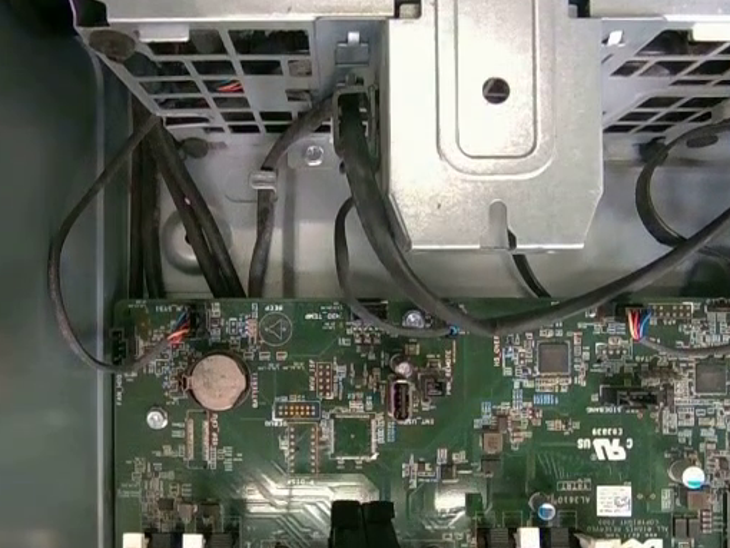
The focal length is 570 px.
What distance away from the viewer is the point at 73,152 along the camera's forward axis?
0.598 ft

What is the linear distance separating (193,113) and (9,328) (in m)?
0.09

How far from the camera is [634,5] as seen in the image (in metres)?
0.14

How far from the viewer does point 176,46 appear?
0.15m

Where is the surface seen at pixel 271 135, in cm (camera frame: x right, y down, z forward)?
(-3.6, -5.3, 21.7)

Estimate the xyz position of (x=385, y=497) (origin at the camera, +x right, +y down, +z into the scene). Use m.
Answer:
(0.008, 0.082, 0.204)

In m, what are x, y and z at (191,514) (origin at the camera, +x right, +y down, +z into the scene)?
(-0.063, 0.088, 0.199)

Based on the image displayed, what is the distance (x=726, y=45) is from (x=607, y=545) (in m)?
0.15

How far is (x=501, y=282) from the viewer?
8.89 inches

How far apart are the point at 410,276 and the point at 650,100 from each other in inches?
4.15

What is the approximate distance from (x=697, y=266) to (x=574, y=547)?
11.8 cm

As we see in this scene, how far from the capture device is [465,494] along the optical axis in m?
0.21

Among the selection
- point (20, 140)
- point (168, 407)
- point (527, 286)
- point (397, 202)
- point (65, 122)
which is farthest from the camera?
point (527, 286)

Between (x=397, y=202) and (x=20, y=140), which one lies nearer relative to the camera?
(x=397, y=202)

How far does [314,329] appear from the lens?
207mm

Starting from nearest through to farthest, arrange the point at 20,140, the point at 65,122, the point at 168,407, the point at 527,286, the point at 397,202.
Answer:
the point at 397,202 < the point at 20,140 < the point at 65,122 < the point at 168,407 < the point at 527,286

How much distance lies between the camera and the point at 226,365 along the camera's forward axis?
0.20 meters

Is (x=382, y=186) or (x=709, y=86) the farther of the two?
(x=709, y=86)

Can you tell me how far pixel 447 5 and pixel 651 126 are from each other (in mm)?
120

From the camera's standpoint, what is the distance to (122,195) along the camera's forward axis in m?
0.21

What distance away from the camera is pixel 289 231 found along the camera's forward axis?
224 mm

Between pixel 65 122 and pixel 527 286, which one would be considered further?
pixel 527 286

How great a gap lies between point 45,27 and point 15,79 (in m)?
0.02
